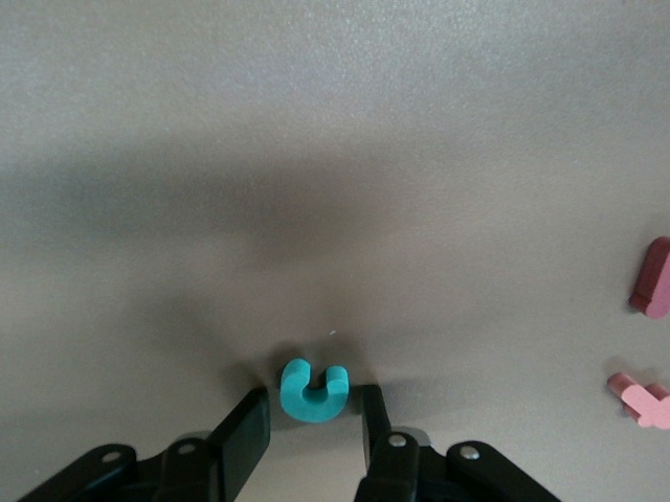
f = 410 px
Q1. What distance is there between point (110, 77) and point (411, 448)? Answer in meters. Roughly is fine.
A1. Roughly 0.13 m

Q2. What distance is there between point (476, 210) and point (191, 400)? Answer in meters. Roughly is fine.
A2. Roughly 0.12 m

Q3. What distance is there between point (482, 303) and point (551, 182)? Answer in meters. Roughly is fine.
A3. Roughly 0.05 m

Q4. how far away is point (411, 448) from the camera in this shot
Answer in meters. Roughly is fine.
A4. Roughly 0.11 m

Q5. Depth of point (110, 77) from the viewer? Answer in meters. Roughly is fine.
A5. Roughly 0.11 m

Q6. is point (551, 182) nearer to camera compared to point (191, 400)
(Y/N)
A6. Y

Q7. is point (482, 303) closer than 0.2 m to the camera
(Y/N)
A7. Y

